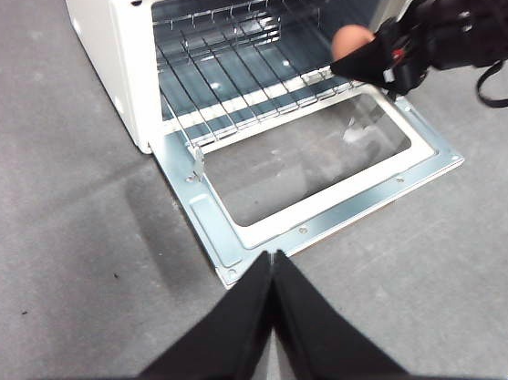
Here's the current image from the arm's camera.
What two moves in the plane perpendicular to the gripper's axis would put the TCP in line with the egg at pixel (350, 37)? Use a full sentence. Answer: The sideways and vertical offset from the gripper's axis to the egg at pixel (350, 37) is 80 mm to the right and 41 mm up.
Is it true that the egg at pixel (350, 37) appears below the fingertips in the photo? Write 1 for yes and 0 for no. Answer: 0.
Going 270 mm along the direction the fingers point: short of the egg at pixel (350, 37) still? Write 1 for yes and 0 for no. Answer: 1
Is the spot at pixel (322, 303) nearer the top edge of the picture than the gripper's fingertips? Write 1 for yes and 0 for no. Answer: 0.
